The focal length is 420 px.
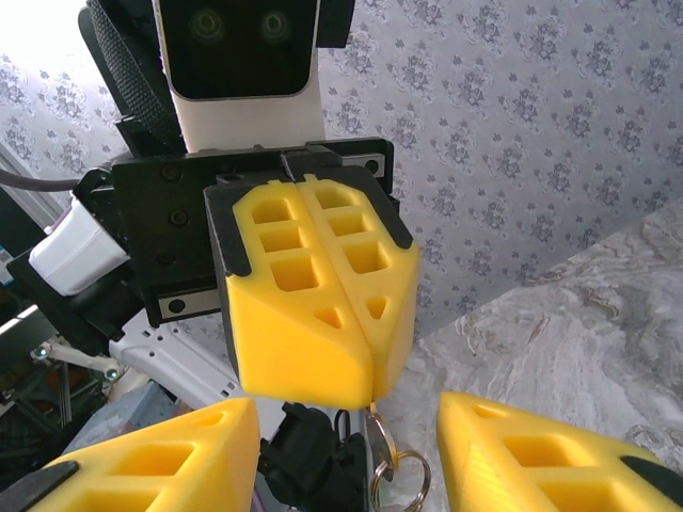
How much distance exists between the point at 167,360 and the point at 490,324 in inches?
17.57

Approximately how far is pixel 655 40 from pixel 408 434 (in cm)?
65.4

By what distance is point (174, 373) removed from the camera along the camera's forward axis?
429 millimetres

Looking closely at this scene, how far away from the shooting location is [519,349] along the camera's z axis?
54.7 cm

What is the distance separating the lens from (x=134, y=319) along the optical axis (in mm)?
435

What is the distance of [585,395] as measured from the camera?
439 millimetres

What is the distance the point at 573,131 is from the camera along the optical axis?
639mm

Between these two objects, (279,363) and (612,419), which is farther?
(612,419)

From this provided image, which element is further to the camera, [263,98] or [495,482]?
[263,98]

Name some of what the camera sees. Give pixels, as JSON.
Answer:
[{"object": "metal ring", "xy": [402, 485]}, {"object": "key", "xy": [379, 442]}]

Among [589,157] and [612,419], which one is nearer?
[612,419]

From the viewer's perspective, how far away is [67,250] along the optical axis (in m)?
0.35

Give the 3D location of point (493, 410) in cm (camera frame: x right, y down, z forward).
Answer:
(2.9, 3.0, 8.0)

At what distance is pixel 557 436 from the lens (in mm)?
70

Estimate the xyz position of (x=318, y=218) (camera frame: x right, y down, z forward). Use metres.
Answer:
(-0.007, -0.010, 0.113)

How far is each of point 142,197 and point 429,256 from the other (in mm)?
626

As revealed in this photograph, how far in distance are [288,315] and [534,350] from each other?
1.710 feet

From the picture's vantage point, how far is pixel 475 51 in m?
0.60
